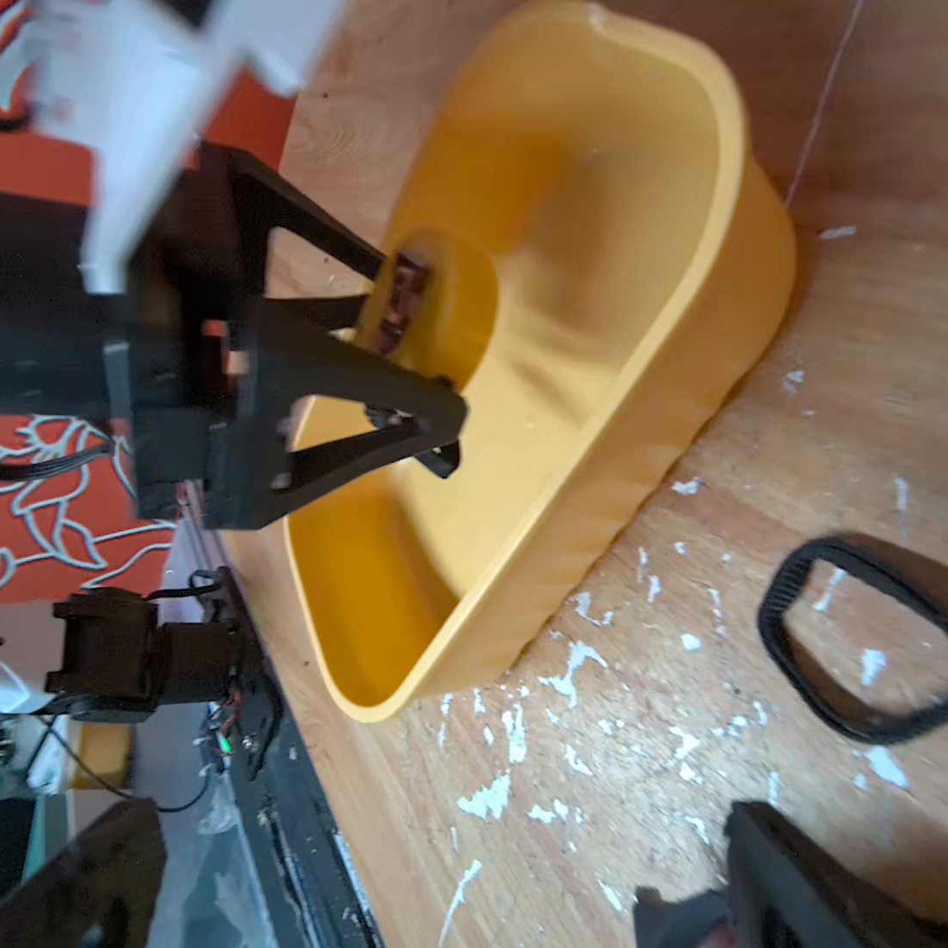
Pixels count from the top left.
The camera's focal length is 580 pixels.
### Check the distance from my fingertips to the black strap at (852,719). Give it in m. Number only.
0.125

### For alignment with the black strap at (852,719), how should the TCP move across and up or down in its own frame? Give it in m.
right 0.108; down 0.031

